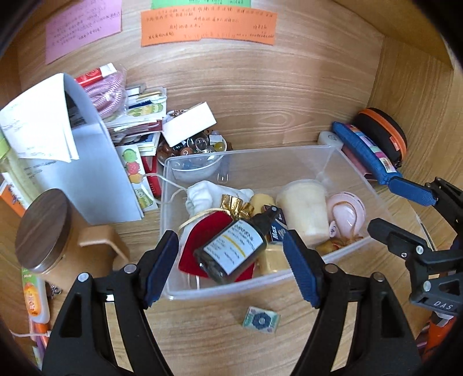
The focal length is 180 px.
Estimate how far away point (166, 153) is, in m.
0.235
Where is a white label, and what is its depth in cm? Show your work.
Pixel: (240, 240)
Edges: (223, 232), (247, 258)
Span in the image = √((247 - 223)² + (258 - 232)²) = 35 px
True span ≈ 2.8 cm
Distance from the camera = focal length × true span / span in the image = 180 × 2.8 / 35 = 14.4 cm
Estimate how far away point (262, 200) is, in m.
0.212
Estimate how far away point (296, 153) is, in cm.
24.0
